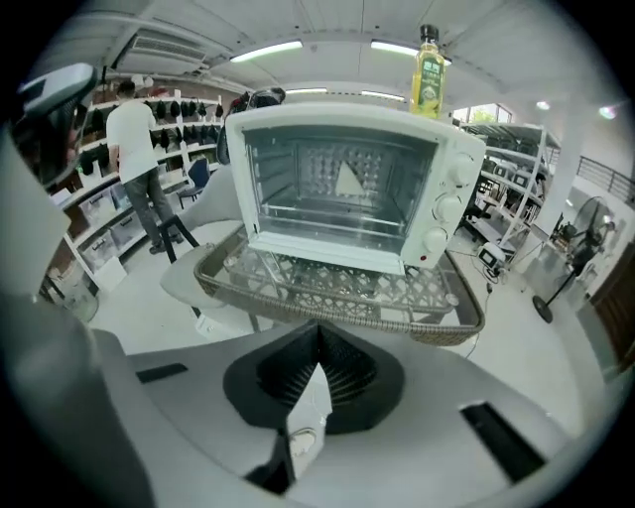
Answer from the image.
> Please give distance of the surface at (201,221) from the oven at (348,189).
78.1 cm.
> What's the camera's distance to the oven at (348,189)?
39.1 cm.
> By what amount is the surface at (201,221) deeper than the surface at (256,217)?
37.3 cm.
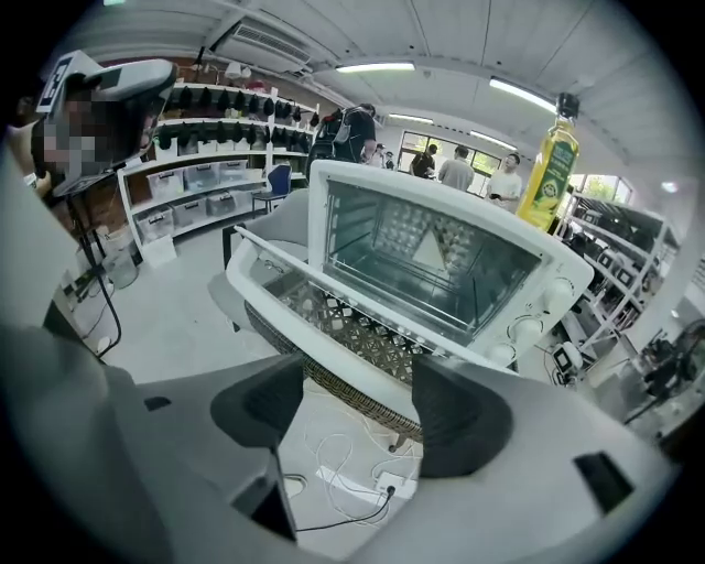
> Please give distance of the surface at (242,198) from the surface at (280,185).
59.8 cm.
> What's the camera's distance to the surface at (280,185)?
219.8 cm.
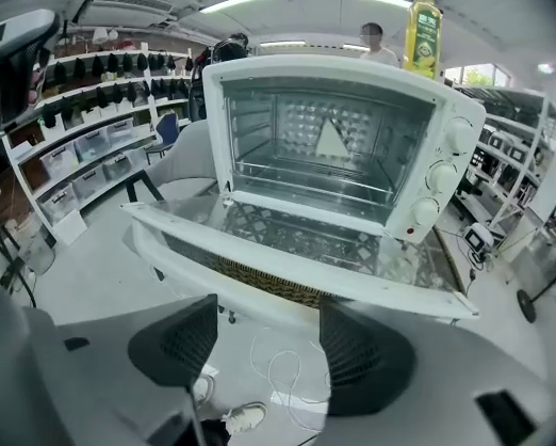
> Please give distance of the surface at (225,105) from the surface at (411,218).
36.9 cm.
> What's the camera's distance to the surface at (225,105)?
22.9 cm.
